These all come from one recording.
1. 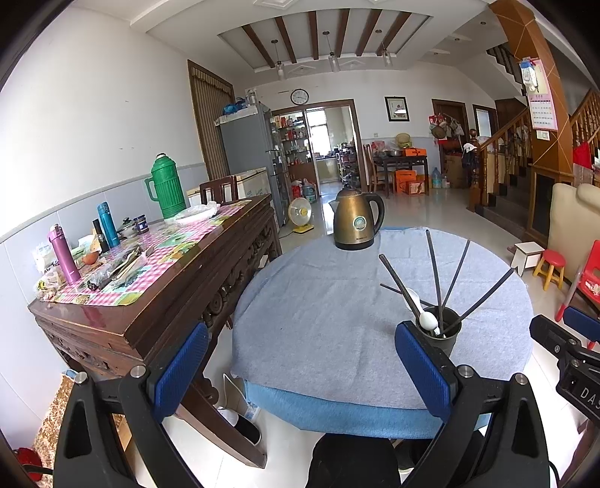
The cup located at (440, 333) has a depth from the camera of 1.0 feet.
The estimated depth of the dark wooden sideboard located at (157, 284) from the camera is 1.2 feet.
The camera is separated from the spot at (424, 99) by 11.2 feet.
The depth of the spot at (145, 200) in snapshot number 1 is 4.5 feet.
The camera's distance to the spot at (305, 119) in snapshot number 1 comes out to 13.2 feet.
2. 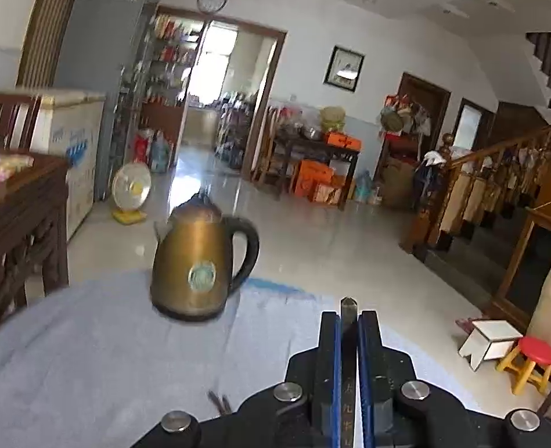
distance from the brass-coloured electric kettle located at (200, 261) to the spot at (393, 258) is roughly 8.7 feet
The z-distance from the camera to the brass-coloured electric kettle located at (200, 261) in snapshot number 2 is 2.0 feet.
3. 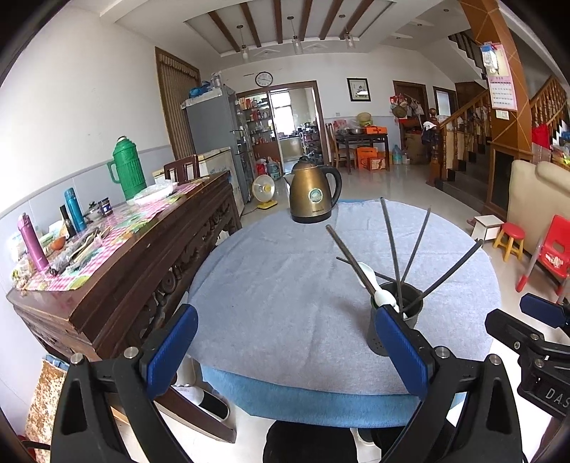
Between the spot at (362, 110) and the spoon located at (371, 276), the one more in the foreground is the spoon located at (371, 276).
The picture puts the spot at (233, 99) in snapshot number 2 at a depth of 14.8 feet.
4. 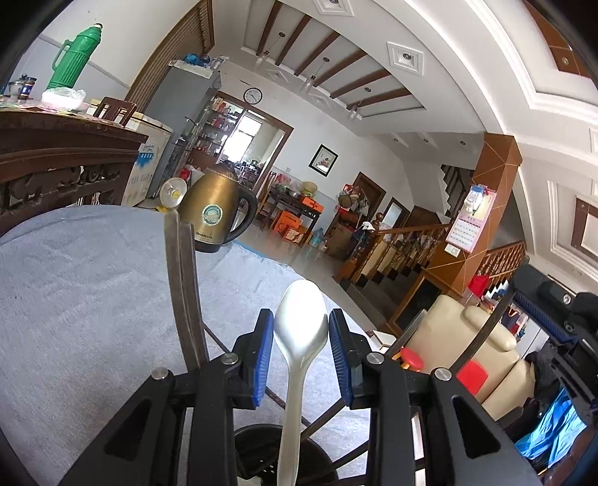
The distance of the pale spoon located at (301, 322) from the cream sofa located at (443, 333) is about 6.1 feet.
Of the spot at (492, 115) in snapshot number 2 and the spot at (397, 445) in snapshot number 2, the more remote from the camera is the spot at (492, 115) in snapshot number 2.
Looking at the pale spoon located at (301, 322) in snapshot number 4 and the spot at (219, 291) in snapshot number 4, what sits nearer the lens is the pale spoon located at (301, 322) in snapshot number 4.
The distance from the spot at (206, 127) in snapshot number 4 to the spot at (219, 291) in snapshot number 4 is 14.1 feet.
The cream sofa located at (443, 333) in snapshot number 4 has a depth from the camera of 4.8 feet.
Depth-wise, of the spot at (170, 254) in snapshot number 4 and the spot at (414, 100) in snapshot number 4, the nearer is the spot at (170, 254) in snapshot number 4.
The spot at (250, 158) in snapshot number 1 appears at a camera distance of 9.2 feet.
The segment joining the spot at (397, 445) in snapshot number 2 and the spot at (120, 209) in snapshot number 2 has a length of 9.1 feet.
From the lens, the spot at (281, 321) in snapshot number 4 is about 0.4 feet away.
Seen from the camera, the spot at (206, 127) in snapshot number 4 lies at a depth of 11.7 feet.
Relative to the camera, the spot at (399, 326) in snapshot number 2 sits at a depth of 6.3 feet.
